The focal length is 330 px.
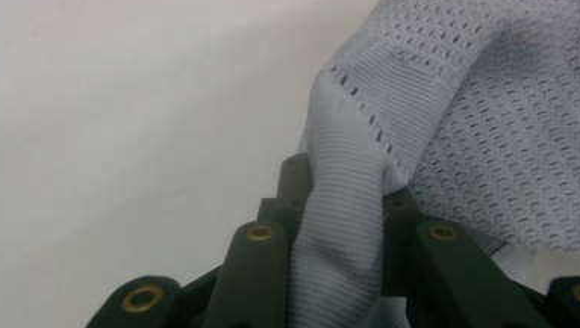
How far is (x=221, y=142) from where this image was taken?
15.9 centimetres

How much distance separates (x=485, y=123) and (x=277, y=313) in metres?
0.091

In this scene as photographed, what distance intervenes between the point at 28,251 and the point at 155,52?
0.110m

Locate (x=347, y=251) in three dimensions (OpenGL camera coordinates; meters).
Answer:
(0.014, -0.021, -0.078)

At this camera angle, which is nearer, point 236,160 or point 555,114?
point 555,114

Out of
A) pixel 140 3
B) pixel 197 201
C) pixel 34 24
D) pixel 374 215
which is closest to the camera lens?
pixel 374 215

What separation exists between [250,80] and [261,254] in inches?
5.24

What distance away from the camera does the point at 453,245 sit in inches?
2.59

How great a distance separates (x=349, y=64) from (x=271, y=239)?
57mm

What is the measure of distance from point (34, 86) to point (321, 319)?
0.535 ft

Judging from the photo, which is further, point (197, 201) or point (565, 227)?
point (197, 201)

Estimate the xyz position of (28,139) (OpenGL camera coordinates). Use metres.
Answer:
(-0.110, 0.010, -0.141)

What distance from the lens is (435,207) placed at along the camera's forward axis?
0.402 feet

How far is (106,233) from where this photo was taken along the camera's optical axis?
0.424ft

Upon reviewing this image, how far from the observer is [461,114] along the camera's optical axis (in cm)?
10.7

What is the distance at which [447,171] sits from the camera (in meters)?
0.114

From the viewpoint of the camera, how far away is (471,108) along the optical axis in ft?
0.345

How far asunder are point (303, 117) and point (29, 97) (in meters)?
0.127

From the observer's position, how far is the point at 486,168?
0.349ft

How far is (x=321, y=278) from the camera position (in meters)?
0.076

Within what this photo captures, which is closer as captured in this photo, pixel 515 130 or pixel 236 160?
pixel 515 130

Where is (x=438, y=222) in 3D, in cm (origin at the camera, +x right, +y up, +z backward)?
(3.4, -1.3, -7.4)

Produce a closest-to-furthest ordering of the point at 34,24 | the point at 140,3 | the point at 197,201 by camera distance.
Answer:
the point at 197,201, the point at 34,24, the point at 140,3
